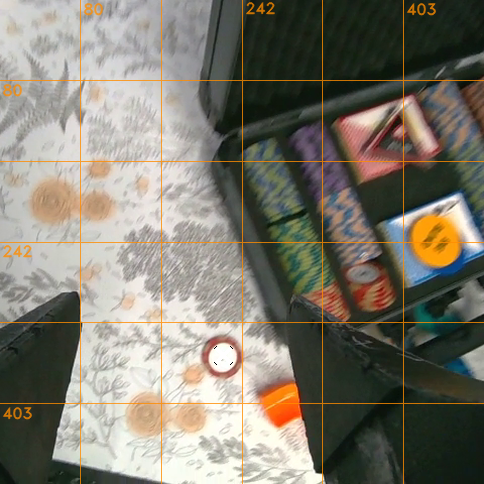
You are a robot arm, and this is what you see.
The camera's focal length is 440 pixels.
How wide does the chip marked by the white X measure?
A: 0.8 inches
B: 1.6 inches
B
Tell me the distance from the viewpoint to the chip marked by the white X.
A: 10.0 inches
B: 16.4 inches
B
